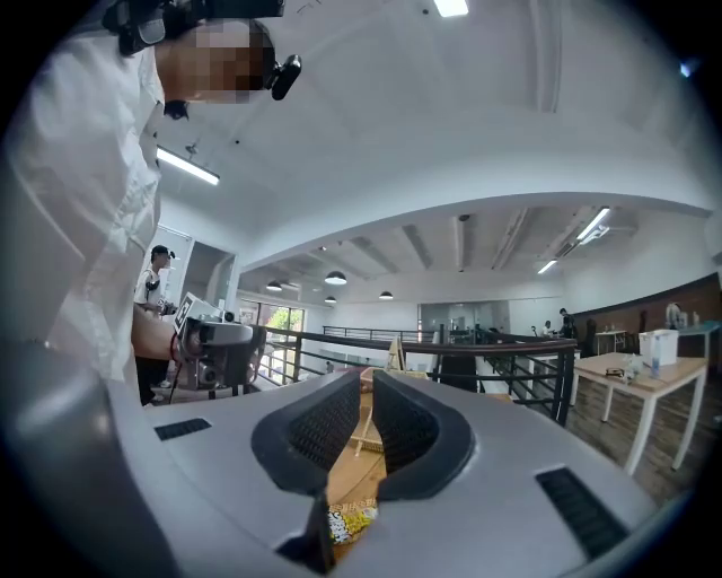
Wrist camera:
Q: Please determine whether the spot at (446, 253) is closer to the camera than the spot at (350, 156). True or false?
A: False.
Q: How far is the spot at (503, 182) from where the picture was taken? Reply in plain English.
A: 1.1 metres.
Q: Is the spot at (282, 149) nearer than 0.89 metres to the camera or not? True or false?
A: False.
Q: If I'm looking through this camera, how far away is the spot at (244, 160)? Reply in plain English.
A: The camera is 2.3 metres from the spot at (244, 160).
